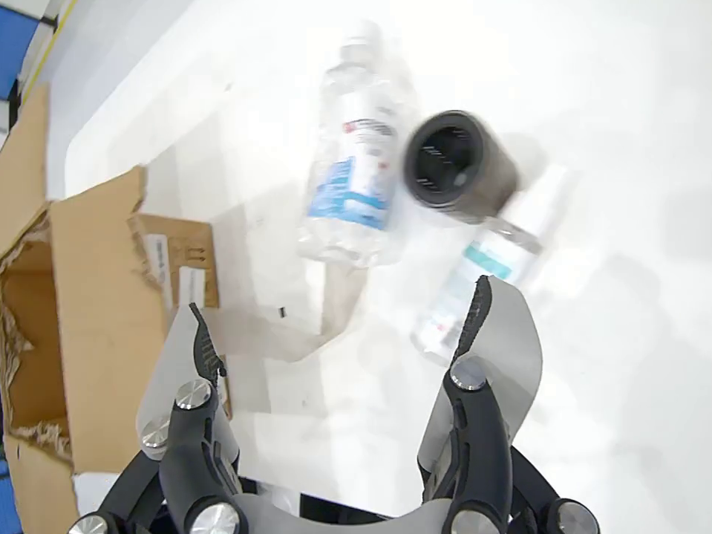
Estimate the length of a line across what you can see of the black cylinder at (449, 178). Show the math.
Physical size ≈ 5.0 cm
Opposite edges: (424, 204), (492, 136)
Apparent size = √((492 - 424)² + (204 - 136)²) = 96 px
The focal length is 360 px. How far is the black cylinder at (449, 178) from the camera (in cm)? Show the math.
Depth = focal length · physical size / apparent size = 360 · 5.0 / 96 = 18.8 cm
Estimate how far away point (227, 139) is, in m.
0.411
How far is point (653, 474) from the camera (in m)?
0.192
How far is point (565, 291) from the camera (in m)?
0.220
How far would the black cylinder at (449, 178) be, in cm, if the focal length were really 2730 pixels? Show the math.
Depth = focal length · physical size / apparent size = 2730 · 5.0 / 96 = 142.2 cm
